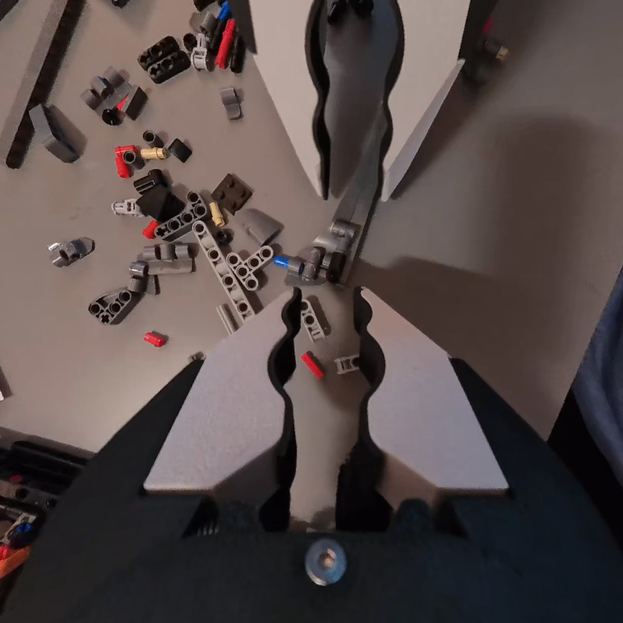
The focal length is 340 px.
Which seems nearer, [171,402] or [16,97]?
[171,402]

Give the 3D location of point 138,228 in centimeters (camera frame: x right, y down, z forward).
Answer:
(-9.6, -4.6, 19.6)

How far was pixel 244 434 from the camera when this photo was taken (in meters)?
0.073

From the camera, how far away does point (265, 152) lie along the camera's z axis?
0.191 meters

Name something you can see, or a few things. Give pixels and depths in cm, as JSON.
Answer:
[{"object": "red pin", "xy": [312, 364], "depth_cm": 18.1}, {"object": "small grey beam", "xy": [310, 318], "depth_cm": 18.3}, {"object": "light grey connector", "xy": [347, 363], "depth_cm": 18.1}, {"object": "long black beam", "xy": [44, 72], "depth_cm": 19.9}]

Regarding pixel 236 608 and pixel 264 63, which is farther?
pixel 264 63

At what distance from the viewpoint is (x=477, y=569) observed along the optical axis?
0.149 ft

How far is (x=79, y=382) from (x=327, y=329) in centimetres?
14.3

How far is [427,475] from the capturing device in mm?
62

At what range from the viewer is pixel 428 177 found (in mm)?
182

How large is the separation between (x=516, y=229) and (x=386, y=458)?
16.4cm

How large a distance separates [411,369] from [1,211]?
242mm

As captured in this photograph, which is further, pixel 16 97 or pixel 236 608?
pixel 16 97

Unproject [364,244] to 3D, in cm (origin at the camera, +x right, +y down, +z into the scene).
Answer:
(3.0, -3.6, 18.5)

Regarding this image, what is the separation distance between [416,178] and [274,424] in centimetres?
15.9

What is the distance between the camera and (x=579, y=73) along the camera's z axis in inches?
6.94

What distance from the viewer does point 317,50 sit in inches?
5.10

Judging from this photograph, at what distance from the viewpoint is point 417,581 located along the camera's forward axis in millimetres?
45
